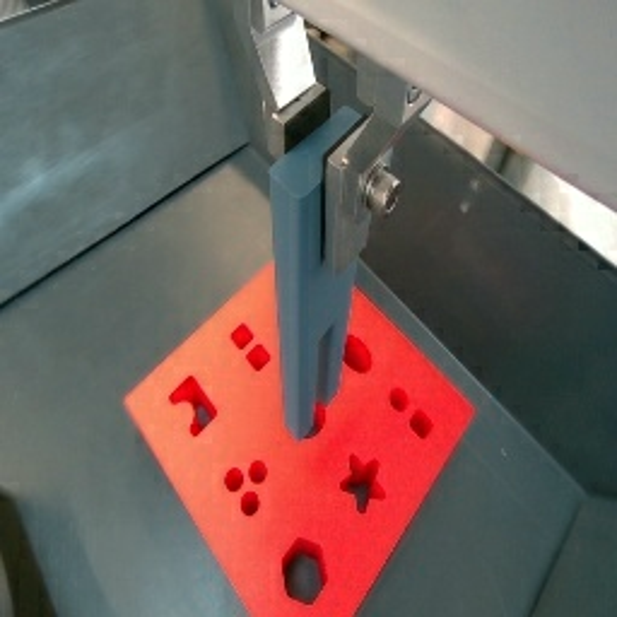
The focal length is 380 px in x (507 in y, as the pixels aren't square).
Q1. How far do you reckon the board at 208,413 is from the bar at 309,302 (centimeters)?
A1. 24.4

Q2. what is distance of the board at 208,413 to the camera
(Unit: centimeters)
A2. 36.6

Q3. Depth to pixel 95,225, please. (Unit: centimeters)
A3. 47.5

